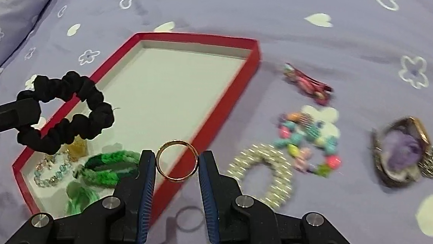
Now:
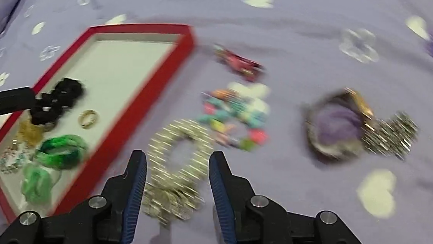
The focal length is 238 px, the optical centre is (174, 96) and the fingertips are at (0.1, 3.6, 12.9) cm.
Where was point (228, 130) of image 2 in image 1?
[305, 156]
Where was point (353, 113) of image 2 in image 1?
[414, 140]
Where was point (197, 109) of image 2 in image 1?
[273, 133]
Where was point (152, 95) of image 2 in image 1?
[224, 115]
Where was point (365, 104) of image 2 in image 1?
[424, 131]
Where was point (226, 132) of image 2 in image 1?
[304, 158]
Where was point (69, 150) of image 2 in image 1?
[127, 168]
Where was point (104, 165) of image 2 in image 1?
[173, 187]
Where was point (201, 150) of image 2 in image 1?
[282, 176]
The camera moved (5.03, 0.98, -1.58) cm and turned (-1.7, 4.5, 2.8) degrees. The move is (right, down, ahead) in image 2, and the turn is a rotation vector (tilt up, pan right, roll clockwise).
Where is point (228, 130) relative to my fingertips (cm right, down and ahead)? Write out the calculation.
Match in image 1: (305, 156)
Lens distortion: too large to triangulate
Depth ≈ 19.6 cm
Right of the camera = (x − centre x) × depth / focal length = (228 − 174) × 19.6 / 238 = 4.4 cm
Down from the camera = (y − centre y) × depth / focal length = (130 − 96) × 19.6 / 238 = 2.8 cm
From the fingertips = (right, down, depth) − fingertips = (4.4, 2.8, 19.6) − (0.1, 3.6, 12.9) = (4.3, -0.8, 6.7) cm
Is that point where the fingertips would close? no
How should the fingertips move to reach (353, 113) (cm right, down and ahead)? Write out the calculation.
Match in image 1: (414, 140)
Lens distortion: too large to triangulate
Depth ≈ 15.1 cm
Right of the camera ≈ 14.5 cm
Down from the camera ≈ 1.4 cm
From the fingertips = (right, down, depth) − fingertips = (14.5, 1.4, 15.1) − (0.1, 3.6, 12.9) = (14.4, -2.2, 2.2) cm
Is that point where the fingertips would close? no
